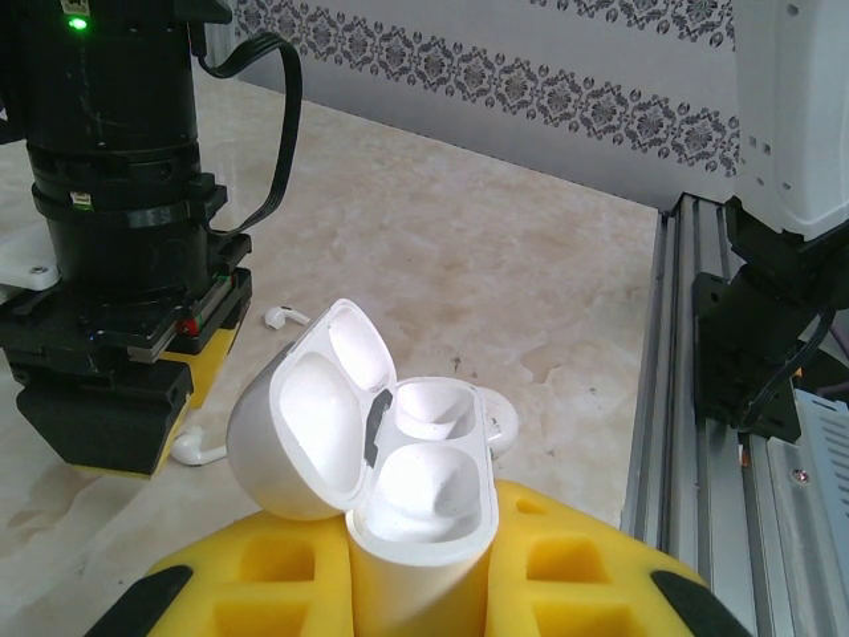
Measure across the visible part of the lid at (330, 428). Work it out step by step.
Real size ≈ 2.2 cm
Edge pixels: (268, 365), (371, 469)
Size in pixels = √((371 − 268)² + (469 − 365)²) = 146 px
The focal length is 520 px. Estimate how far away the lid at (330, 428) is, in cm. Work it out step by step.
Depth = focal length × real size / size in pixels = 520 × 2.2 / 146 = 7.8 cm
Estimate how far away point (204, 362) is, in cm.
27.4
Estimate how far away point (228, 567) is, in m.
0.062
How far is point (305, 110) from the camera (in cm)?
71.3
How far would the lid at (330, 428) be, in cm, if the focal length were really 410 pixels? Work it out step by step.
Depth = focal length × real size / size in pixels = 410 × 2.2 / 146 = 6.2 cm
